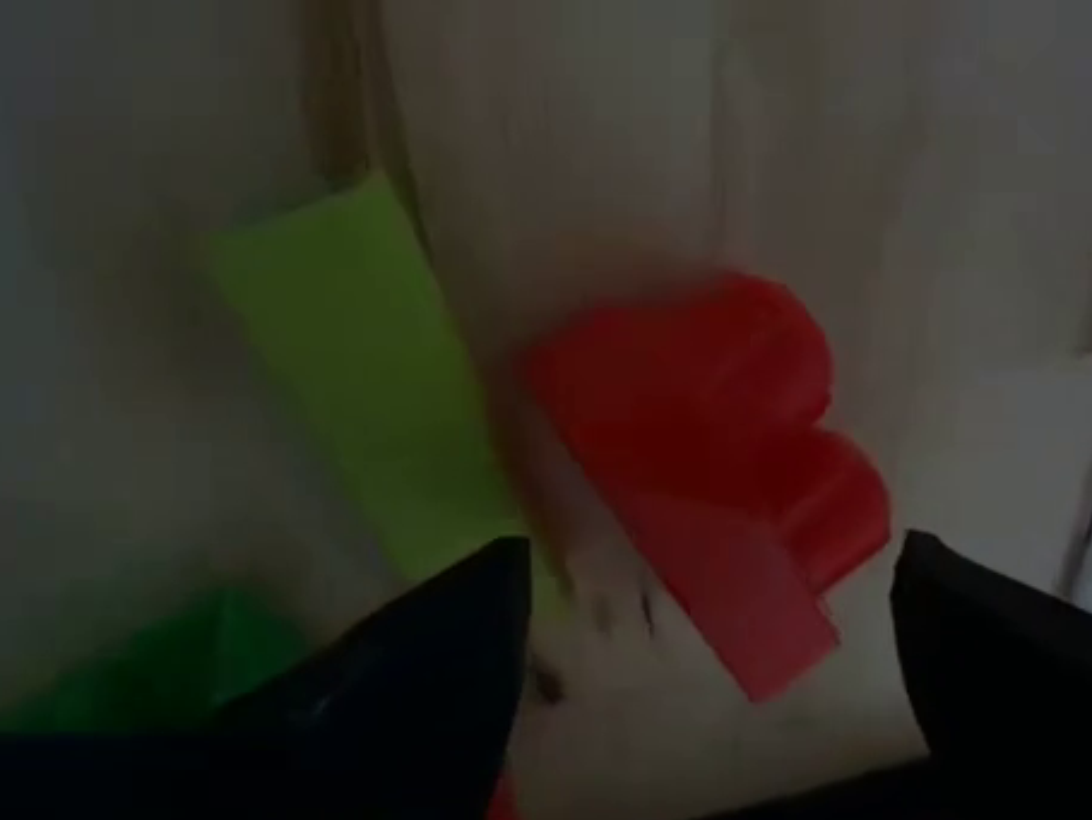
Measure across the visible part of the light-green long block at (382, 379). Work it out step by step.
True size ≈ 2.3 cm
Endpoints: (304, 416), (461, 343)
Apparent size = sqrt((461 - 304)^2 + (416 - 343)^2) = 173 px
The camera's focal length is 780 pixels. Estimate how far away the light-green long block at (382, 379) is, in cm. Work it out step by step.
Depth = focal length * true size / apparent size = 780 * 2.3 / 173 = 10.4 cm
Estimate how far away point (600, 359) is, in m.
0.112
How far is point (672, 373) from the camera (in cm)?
10.8
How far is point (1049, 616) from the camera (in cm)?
7.9
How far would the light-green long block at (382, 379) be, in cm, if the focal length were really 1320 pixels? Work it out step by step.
Depth = focal length * true size / apparent size = 1320 * 2.3 / 173 = 17.5 cm
